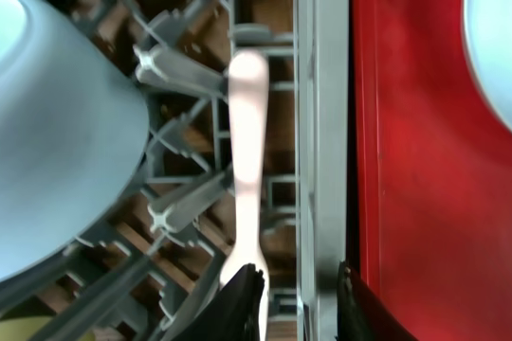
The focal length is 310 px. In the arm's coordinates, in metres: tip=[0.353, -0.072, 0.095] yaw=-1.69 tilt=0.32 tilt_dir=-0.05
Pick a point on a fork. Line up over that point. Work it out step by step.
Fork: at (247, 162)
Going straight down, the gripper lands at: (301, 209)
Error right in the image ≈ -0.028 m
Error up in the image ≈ 0.029 m
Image right, in the arm's axes = (cos(yaw), sin(yaw)) = (cos(-1.69), sin(-1.69)) = (-0.119, -0.993)
Image up, in the arm's axes = (-sin(yaw), cos(yaw)) = (0.993, -0.119)
Move = error right * image right + error up * image up = -0.028 * (-0.119, -0.993) + 0.029 * (0.993, -0.119) = (0.032, 0.024) m
Target = tip + move = (0.353, -0.072) + (0.032, 0.024) = (0.385, -0.048) m
Length of the move = sqrt(0.032^2 + 0.024^2) = 0.040 m
Lined up to begin with (within 0.02 m)? 0.040 >= 0.02, so no
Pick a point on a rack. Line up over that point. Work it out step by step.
Rack: at (318, 142)
Going straight down, the gripper lands at: (301, 209)
Error right in the image ≈ 0.006 m
Error up in the image ≈ 0.042 m
Image right, in the arm's axes = (cos(yaw), sin(yaw)) = (cos(-1.69), sin(-1.69)) = (-0.119, -0.993)
Image up, in the arm's axes = (-sin(yaw), cos(yaw)) = (0.993, -0.119)
Move = error right * image right + error up * image up = 0.006 * (-0.119, -0.993) + 0.042 * (0.993, -0.119) = (0.041, -0.011) m
Target = tip + move = (0.353, -0.072) + (0.041, -0.011) = (0.394, -0.083) m
Length of the move = sqrt(0.041^2 + (-0.011)^2) = 0.042 m
Lined up to begin with (within 0.02 m)? 0.042 >= 0.02, so no
